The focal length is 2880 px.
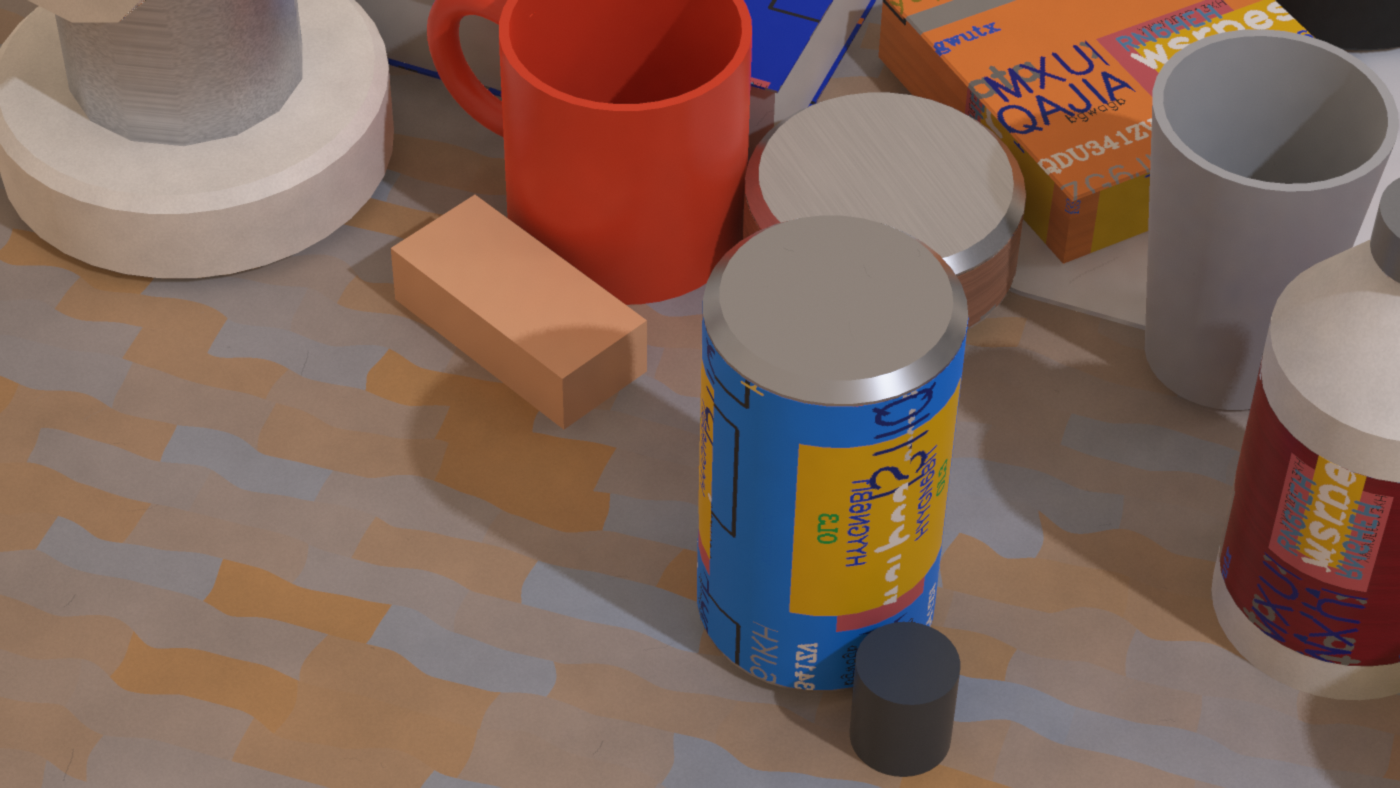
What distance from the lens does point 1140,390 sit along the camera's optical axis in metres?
0.859

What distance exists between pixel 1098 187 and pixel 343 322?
23.3cm

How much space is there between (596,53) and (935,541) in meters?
0.224

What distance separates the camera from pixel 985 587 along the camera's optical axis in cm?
80.6

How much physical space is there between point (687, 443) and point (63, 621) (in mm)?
185

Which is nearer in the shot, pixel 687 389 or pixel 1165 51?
pixel 687 389

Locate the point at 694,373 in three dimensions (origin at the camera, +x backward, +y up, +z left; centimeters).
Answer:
(-86.2, 0.6, 0.2)

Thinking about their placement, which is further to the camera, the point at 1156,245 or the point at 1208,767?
the point at 1156,245

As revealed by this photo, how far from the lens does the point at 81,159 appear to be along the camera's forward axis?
871 mm

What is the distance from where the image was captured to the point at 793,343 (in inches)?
27.58

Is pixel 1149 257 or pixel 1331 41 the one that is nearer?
pixel 1149 257

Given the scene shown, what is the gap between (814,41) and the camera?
3.041 ft

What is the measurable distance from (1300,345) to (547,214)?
0.247 metres

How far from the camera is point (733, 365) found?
0.700m

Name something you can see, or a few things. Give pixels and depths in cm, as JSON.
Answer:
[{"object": "can", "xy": [824, 443], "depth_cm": 70.3}, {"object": "cylinder", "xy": [904, 698], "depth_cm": 74.0}]

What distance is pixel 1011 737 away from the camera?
2.530ft

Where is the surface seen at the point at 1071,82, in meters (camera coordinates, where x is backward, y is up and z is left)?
(-0.909, 0.098, -0.117)

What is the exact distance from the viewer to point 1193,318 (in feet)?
2.711
